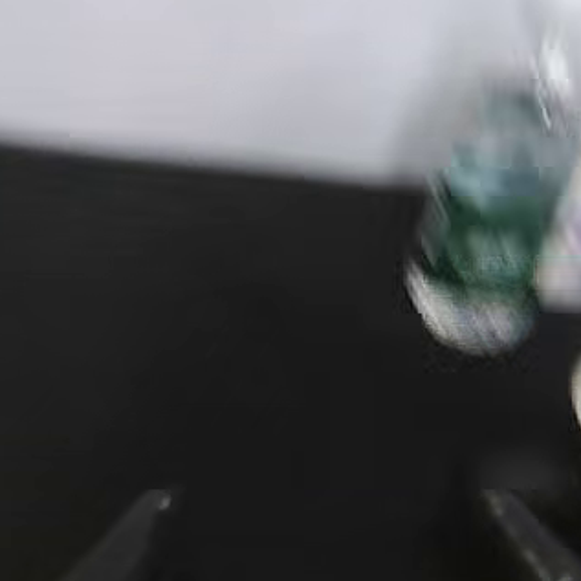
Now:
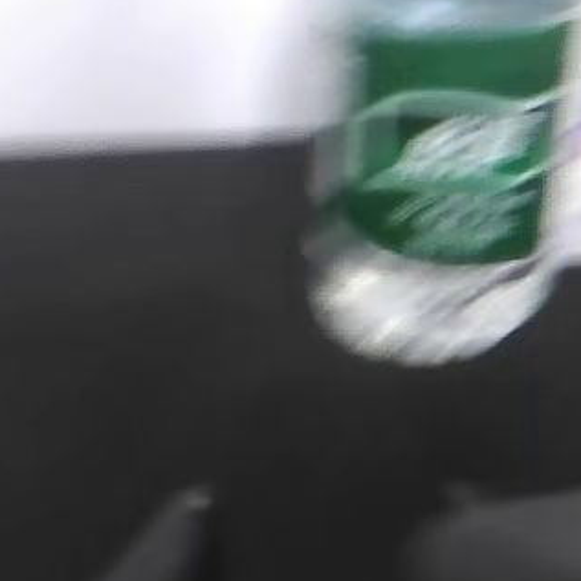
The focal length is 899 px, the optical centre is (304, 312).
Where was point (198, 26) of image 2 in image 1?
[363, 104]
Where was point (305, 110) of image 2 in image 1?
[415, 160]
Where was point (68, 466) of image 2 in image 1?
[285, 359]
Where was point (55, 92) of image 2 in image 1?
[269, 126]
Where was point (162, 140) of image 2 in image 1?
[324, 162]
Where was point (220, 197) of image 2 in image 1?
[357, 213]
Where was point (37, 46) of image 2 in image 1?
[266, 99]
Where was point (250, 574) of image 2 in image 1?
[363, 420]
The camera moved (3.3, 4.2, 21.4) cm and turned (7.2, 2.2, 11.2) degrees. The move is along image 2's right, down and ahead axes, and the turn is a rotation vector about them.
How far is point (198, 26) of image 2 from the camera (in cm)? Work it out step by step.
Same point in image 1: (363, 104)
Lens distortion: small
With the camera's turn undone = (363, 104) rotated by (-7.2, -2.2, -11.2) degrees = (298, 216)
Parallax in y = 216 - 26 = 190 px
Pixels from centre = 216 - 312 = -96 px
Depth = (focal length * move down - pixels from centre * move ahead) / parallax = (899 * 4.2 - (-96) * 21.4) / 190 = (3775.8 - (-2054.4)) / 190 = 5830.2 / 190 = 30.7 cm
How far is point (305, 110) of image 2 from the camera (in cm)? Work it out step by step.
Same point in image 1: (415, 160)
Lens distortion: small
With the camera's turn undone = (415, 160) rotated by (-7.2, -2.2, -11.2) degrees = (359, 259)
Parallax in y = 259 - 110 = 149 px
Pixels from centre = 259 - 312 = -53 px
Depth = (focal length * move down - pixels from centre * move ahead) / parallax = (899 * 4.2 - (-53) * 21.4) / 149 = (3775.8 - (-1134.2)) / 149 = 4910 / 149 = 33.0 cm
